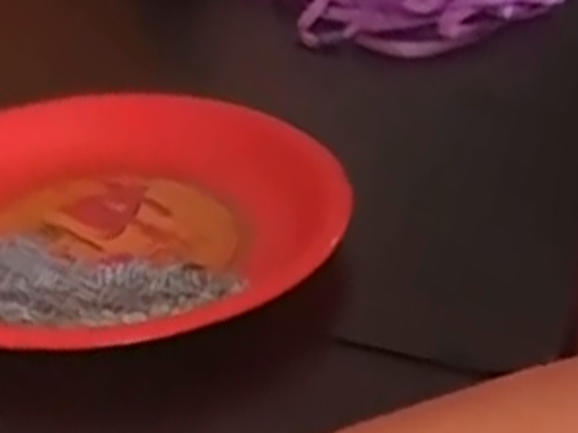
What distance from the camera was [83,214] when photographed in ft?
1.907

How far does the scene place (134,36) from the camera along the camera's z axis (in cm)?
119.6

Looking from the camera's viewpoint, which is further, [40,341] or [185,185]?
[185,185]

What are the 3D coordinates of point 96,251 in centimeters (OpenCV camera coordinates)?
(-9.1, 1.7, 55.4)

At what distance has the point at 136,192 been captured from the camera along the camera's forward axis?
1.992 feet

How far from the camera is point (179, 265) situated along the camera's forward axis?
21.28 inches

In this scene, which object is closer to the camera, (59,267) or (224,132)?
(59,267)

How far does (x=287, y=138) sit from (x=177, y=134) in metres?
0.064

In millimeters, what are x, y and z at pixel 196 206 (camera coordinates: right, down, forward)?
(-47, -5, 590)

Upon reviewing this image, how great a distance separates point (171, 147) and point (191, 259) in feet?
0.302

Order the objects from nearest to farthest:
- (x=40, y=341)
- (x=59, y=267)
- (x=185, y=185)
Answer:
(x=40, y=341) < (x=59, y=267) < (x=185, y=185)

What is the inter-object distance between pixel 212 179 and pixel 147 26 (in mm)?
608

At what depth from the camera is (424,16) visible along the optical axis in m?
0.814

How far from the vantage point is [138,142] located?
627 millimetres

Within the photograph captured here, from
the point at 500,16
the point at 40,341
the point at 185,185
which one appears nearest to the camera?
the point at 40,341

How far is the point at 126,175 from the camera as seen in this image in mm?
626

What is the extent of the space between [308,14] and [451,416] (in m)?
0.549

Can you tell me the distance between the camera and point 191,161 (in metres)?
0.616

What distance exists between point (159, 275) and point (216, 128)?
0.120 m

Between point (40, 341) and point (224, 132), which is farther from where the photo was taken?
point (224, 132)

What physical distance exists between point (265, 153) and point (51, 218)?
0.111m

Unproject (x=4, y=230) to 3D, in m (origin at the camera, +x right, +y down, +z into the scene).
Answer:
(-0.137, 0.006, 0.569)

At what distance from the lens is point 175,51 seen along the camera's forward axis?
118.4cm
